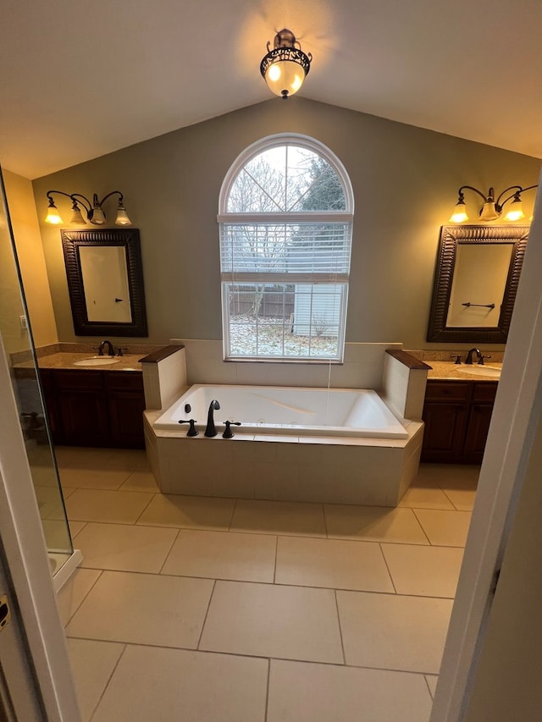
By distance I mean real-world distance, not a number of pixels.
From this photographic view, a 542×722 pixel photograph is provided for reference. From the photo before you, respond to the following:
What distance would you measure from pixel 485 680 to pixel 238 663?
1004 millimetres

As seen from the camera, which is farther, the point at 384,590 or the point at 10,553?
the point at 384,590

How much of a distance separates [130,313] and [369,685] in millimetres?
3015

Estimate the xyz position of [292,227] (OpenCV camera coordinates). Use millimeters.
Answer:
(197, -1222, 2670)

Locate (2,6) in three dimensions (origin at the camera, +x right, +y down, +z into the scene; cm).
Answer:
(-120, -159, 131)

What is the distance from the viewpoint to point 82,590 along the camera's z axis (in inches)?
57.1

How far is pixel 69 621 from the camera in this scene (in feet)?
4.29

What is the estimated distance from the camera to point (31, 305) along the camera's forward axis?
267 centimetres

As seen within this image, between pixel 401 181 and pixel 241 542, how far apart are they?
9.82 feet

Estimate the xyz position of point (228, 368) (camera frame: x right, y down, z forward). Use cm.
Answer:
(-43, 8, 295)

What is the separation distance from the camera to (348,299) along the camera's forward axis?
8.93 ft

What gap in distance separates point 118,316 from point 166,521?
1984mm

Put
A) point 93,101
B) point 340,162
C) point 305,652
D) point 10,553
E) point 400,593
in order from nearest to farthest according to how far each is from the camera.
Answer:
point 10,553 < point 305,652 < point 400,593 < point 93,101 < point 340,162

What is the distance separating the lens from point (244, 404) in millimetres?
2840

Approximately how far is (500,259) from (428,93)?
1438 millimetres

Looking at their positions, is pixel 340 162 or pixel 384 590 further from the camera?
pixel 340 162

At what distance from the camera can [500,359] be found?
276 centimetres

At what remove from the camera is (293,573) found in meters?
1.53

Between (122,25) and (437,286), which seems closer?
(122,25)

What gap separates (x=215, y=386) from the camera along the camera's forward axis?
289 cm

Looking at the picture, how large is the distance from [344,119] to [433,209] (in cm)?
105

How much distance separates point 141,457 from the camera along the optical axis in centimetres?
257

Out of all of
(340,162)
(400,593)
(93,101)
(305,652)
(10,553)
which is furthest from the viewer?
(340,162)
